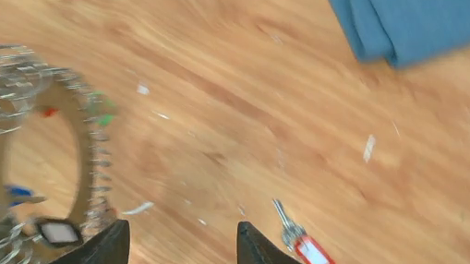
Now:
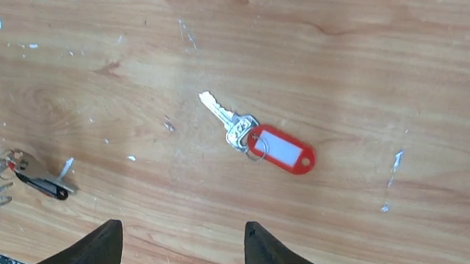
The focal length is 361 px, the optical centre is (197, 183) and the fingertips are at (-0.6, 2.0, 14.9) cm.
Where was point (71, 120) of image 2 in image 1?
[165, 176]
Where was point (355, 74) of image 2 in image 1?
[374, 229]
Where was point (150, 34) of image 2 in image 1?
[255, 149]
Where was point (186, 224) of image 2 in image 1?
out of view
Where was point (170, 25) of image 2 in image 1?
[271, 150]
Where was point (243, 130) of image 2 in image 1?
[293, 233]
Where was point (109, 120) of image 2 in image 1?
[197, 188]
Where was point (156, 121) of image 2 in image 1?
[233, 204]
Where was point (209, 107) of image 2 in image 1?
[276, 210]
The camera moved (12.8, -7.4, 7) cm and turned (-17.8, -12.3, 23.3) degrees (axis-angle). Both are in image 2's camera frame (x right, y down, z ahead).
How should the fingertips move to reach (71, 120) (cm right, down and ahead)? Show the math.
Same point in image 1: (165, 176)
Lens distortion: small
Corrected for the turn = (165, 176) rotated by (17.8, 12.3, -23.3) degrees = (218, 60)
Parallax in x = 218 − 71 = 147 px
Pixels from centre = 218 − 197 = 21 px
Depth = (focal length × move right − pixels from centre × move ahead) / parallax = (361 × 12.8 − 21 × 7) / 147 = (4620.8 − 147) / 147 = 4473.8 / 147 = 30.4 cm
Right of the camera = (x − centre x) × depth / focal length = (71 − 197) × 30.4 / 361 = -10.6 cm
Down from the camera = (y − centre y) × depth / focal length = (120 − 183) × 30.4 / 361 = -5.3 cm
Offset = (right, down, depth) − fingertips = (-10.6, -5.3, 30.4) − (-0.6, 2.0, 14.9) = (-10.0, -7.3, 15.5) cm
If I closed now, would that point be between the fingertips? no
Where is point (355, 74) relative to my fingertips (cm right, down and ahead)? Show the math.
Same point in image 1: (374, 229)
Lens distortion: small
Corrected for the turn = (374, 229) rotated by (17.8, 12.3, -23.3) degrees = (473, 10)
Parallax in x = 473 − 355 = 118 px
Pixels from centre = 473 − 197 = 276 px
Depth = (focal length × move right − pixels from centre × move ahead) / parallax = (361 × 12.8 − 276 × 7) / 118 = (4620.8 − 1932) / 118 = 2688.8 / 118 = 22.8 cm
Right of the camera = (x − centre x) × depth / focal length = (355 − 197) × 22.8 / 361 = 10.0 cm
Down from the camera = (y − centre y) × depth / focal length = (74 − 183) × 22.8 / 361 = -6.9 cm
Offset = (right, down, depth) − fingertips = (10.0, -6.9, 22.8) − (-0.6, 2.0, 14.9) = (10.6, -8.9, 7.9) cm
If I closed now, would that point be between the fingertips? no
